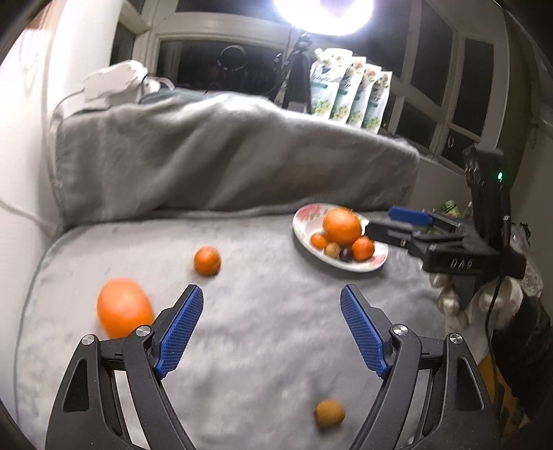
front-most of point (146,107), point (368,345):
point (368,345)
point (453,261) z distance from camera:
11.3 cm
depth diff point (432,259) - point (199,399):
-2.8 cm
